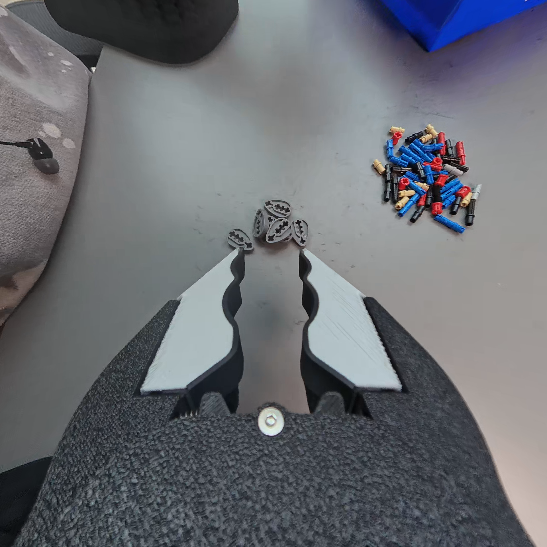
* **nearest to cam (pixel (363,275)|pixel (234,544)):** pixel (234,544)
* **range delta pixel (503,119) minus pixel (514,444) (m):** 0.064
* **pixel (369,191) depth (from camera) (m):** 0.195
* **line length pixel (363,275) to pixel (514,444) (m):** 0.145
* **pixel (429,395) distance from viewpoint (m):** 0.061
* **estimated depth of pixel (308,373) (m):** 0.075
